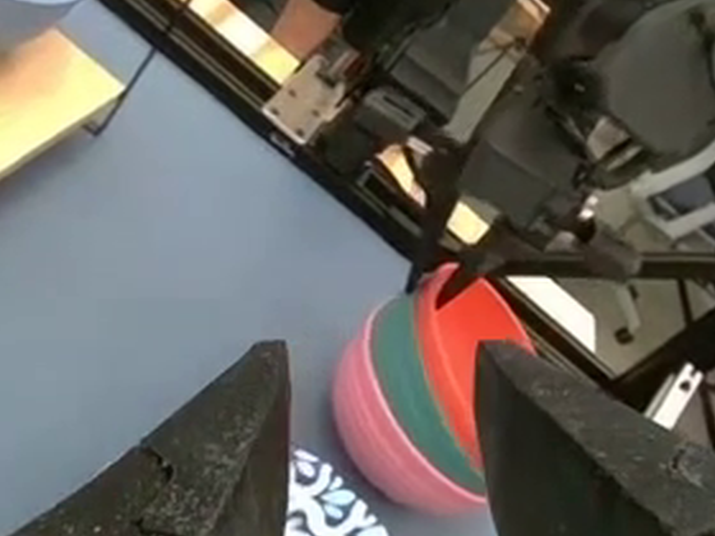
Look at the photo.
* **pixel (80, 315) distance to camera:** 49.6 cm
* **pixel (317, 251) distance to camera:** 71.0 cm
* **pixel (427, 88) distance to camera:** 71.1 cm
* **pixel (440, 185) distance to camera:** 50.1 cm
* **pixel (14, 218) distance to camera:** 50.8 cm
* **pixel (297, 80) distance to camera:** 84.5 cm
